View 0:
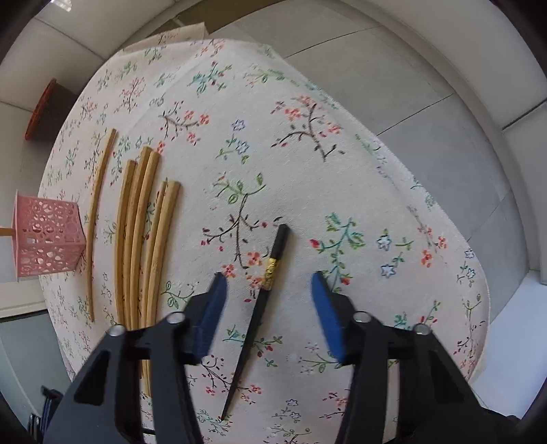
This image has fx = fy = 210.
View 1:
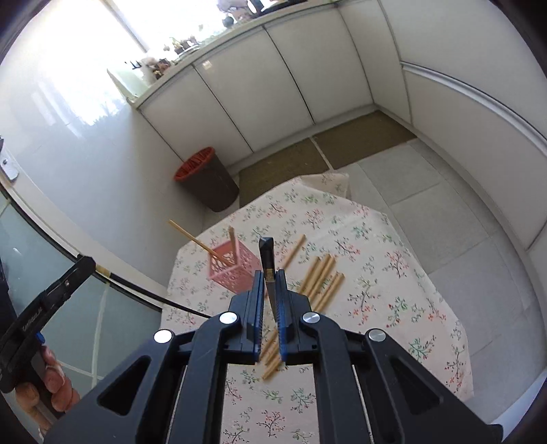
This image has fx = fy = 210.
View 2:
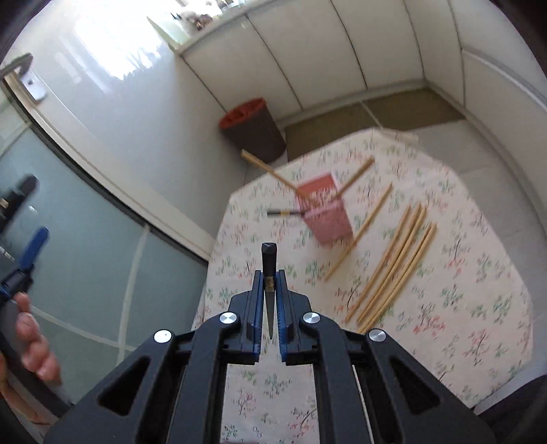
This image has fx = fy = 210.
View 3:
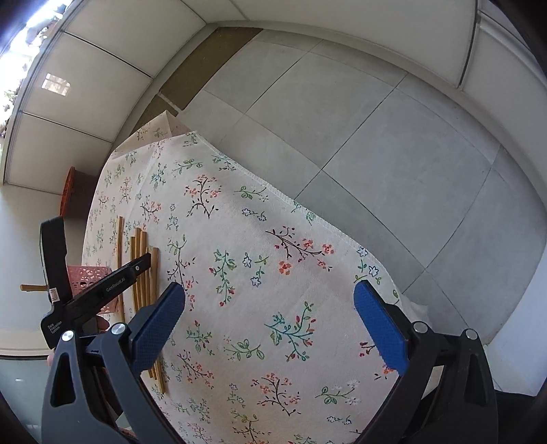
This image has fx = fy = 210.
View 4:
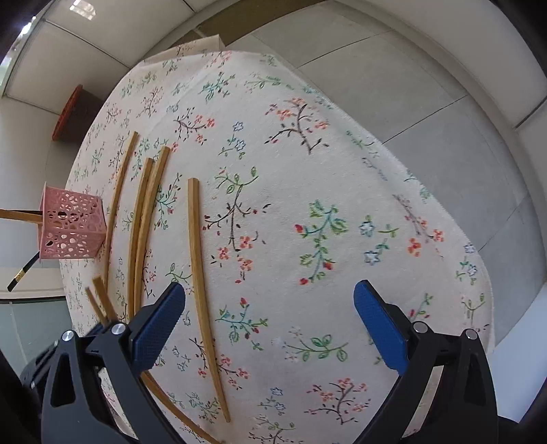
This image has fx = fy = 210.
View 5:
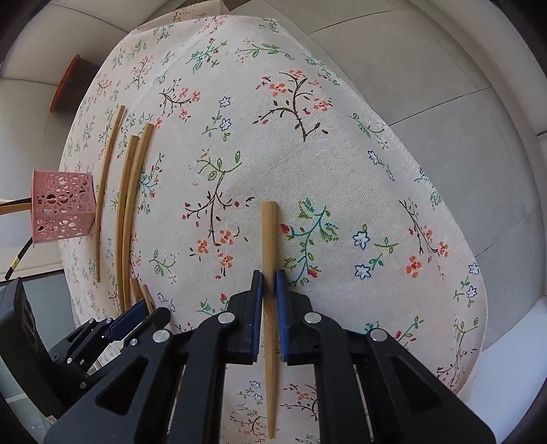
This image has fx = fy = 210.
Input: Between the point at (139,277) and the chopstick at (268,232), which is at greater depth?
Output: the point at (139,277)
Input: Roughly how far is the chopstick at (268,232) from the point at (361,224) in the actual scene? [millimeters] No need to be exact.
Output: around 51 millimetres
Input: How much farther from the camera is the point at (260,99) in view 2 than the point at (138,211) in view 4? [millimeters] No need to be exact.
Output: 740 millimetres
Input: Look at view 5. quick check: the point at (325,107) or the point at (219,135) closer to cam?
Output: the point at (325,107)
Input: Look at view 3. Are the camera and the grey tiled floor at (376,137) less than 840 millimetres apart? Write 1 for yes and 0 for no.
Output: 1
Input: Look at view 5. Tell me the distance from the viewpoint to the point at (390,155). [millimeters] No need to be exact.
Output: around 121 millimetres
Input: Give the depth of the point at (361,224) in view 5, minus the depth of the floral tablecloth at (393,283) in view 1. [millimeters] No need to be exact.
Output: -204 millimetres
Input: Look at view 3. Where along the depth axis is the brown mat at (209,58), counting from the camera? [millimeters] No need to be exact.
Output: around 694 millimetres
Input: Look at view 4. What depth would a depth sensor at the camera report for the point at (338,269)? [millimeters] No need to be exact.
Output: around 127 millimetres
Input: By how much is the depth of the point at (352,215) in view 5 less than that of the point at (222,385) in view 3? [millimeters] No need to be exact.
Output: 77 millimetres
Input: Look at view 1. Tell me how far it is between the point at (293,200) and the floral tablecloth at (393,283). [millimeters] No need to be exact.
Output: around 320 millimetres
